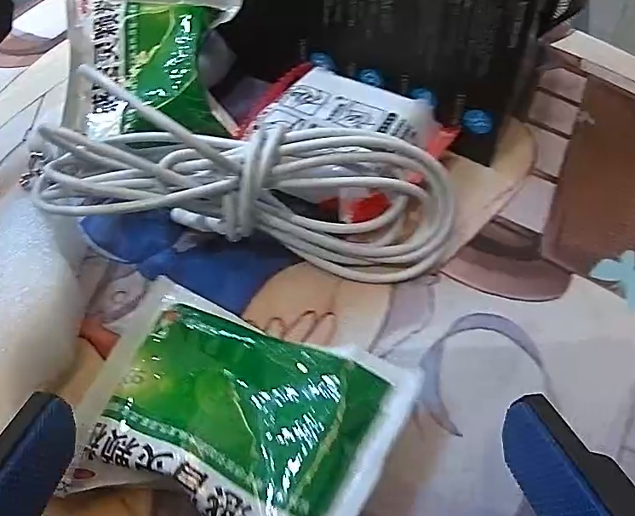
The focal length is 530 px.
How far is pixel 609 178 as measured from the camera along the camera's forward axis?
0.626ft

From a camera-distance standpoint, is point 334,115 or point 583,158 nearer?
point 334,115

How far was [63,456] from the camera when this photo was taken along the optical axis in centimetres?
9.5

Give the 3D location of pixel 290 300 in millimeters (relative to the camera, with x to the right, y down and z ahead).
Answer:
(-8, 12, 154)

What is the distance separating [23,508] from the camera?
7.6cm

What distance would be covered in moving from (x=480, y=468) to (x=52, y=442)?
103 millimetres

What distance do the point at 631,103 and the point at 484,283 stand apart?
6.08 inches

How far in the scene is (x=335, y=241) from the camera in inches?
6.03

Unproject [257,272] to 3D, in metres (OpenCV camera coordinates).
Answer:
(-0.018, 0.005, 0.160)

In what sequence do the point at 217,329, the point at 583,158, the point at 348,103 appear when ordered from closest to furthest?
the point at 217,329 < the point at 348,103 < the point at 583,158

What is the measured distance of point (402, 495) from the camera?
4.76 inches

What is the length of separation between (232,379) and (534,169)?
0.471ft

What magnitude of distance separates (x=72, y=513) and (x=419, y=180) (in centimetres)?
13.2

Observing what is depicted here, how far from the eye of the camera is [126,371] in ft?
0.389

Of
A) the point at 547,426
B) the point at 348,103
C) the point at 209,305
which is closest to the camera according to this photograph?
the point at 547,426

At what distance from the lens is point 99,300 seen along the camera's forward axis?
15.2cm

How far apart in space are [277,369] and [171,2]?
0.470 feet

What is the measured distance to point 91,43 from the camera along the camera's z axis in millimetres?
166

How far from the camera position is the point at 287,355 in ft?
0.387

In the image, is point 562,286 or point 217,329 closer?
point 217,329

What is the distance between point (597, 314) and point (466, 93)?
8.7cm

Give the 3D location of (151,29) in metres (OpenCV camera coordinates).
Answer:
(-0.059, -0.083, 0.169)

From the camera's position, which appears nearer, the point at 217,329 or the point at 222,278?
the point at 217,329
